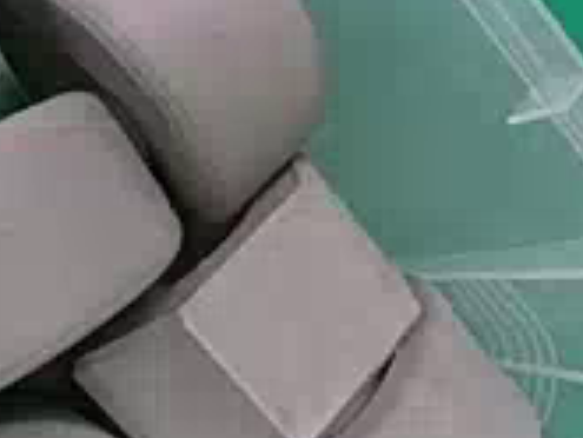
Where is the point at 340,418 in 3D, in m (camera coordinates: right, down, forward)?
(0.012, 0.051, 0.200)

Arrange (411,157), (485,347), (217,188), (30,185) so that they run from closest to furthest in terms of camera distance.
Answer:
1. (30,185)
2. (217,188)
3. (411,157)
4. (485,347)

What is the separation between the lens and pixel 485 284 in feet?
0.79

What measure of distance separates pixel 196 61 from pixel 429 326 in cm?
9.7

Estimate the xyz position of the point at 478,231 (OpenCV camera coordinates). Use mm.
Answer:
(51, 3, 223)

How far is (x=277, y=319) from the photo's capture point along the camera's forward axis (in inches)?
7.55

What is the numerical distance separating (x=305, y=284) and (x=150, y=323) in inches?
1.59

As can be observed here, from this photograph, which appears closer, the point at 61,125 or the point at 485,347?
the point at 61,125

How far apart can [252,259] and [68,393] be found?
2.99 inches

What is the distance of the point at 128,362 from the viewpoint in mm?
199

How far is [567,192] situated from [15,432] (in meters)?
0.15

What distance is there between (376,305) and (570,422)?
68 millimetres

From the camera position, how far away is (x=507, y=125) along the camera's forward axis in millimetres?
185

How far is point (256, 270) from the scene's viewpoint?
191mm

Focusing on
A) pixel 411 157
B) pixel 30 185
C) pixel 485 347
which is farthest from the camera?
pixel 485 347

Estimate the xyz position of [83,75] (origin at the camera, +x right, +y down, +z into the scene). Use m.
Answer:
(-0.054, -0.037, 0.189)

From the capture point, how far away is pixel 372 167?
0.23 metres

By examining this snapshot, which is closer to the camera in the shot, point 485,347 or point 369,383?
point 369,383

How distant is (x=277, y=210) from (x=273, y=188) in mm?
19

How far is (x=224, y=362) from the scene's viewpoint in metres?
0.19

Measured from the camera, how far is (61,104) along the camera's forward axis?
0.563 feet

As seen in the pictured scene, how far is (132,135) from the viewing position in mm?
192

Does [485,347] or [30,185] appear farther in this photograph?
[485,347]
